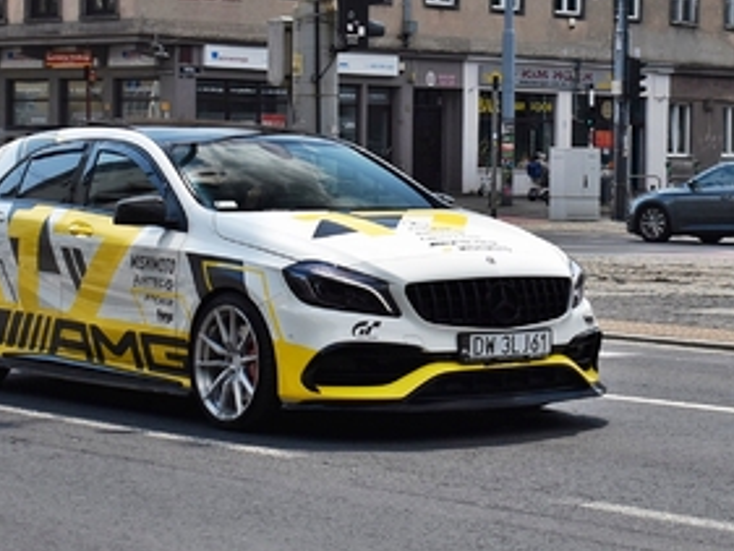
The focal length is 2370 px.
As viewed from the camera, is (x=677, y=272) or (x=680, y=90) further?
(x=680, y=90)

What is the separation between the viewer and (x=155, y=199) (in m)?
12.0

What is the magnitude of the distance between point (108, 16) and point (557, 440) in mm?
45967

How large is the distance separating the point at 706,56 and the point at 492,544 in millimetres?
58677

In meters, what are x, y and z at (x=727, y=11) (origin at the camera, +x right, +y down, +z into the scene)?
(10.11, -7.40, 66.00)

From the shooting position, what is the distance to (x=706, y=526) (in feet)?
27.9

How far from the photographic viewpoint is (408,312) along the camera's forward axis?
10.9m

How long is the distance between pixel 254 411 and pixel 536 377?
1.35 metres

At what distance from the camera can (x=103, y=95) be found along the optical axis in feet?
188

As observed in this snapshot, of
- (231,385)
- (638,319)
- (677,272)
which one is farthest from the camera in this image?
(677,272)

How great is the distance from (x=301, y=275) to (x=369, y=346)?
0.47 metres

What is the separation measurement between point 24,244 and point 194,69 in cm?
4249

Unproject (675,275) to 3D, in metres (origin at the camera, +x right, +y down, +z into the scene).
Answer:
(3.45, 0.00, 26.41)

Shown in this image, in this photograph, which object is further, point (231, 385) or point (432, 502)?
point (231, 385)

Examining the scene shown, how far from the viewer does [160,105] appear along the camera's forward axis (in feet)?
180

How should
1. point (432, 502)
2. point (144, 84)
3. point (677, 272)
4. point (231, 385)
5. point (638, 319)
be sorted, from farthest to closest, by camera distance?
point (144, 84) → point (677, 272) → point (638, 319) → point (231, 385) → point (432, 502)

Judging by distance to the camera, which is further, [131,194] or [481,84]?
[481,84]

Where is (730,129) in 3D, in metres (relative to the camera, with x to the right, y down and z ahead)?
(10.31, -4.15, 66.83)

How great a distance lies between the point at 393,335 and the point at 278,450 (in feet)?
2.45

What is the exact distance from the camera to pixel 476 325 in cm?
1104

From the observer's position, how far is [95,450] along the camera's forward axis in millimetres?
10706

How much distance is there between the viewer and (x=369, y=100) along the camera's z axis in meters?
58.7

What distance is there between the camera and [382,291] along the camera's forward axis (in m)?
10.8
